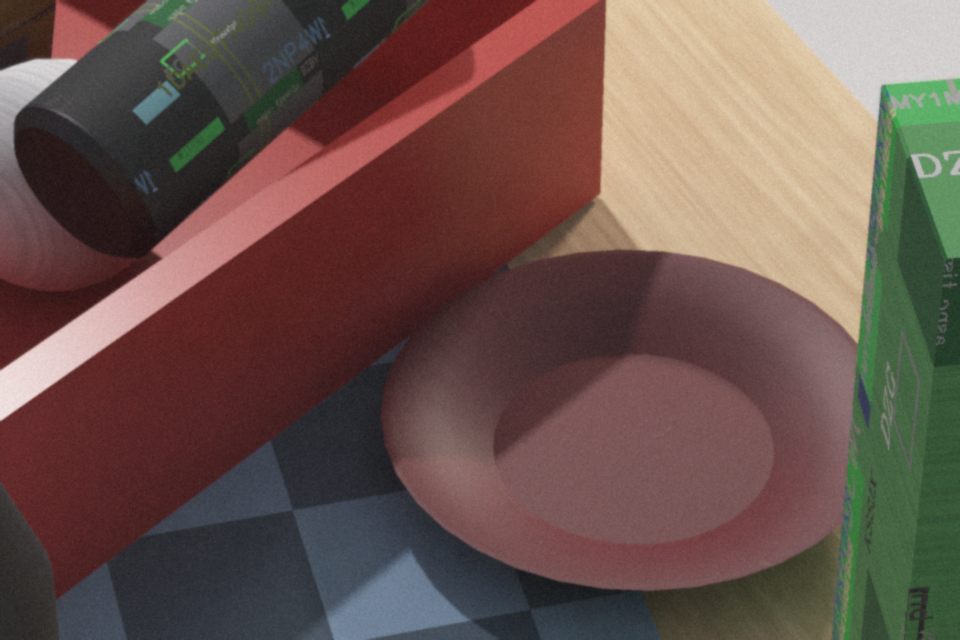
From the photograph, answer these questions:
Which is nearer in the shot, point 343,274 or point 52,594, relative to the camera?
point 52,594

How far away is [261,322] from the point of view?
1075mm

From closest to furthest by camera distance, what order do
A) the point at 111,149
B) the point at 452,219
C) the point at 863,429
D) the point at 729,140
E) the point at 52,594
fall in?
the point at 52,594 < the point at 863,429 < the point at 111,149 < the point at 452,219 < the point at 729,140

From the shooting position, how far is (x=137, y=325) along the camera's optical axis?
102.9 cm

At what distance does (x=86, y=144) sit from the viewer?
1.05 metres

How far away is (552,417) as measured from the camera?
1107mm

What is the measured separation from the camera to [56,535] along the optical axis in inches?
41.07

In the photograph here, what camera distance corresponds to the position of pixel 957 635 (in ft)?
3.10

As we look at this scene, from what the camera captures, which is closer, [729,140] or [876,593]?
[876,593]

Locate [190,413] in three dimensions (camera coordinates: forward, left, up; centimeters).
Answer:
(106.8, 8.0, -2.6)

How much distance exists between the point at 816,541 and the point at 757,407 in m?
0.07

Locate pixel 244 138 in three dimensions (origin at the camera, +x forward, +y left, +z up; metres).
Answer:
(1.079, 0.066, 0.051)

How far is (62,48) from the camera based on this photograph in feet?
4.07

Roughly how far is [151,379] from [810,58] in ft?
0.97

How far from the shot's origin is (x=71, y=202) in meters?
1.08

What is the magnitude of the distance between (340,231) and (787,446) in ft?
0.46

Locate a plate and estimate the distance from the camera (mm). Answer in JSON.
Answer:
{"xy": [626, 419], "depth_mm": 1107}

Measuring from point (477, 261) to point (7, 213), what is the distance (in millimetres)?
142
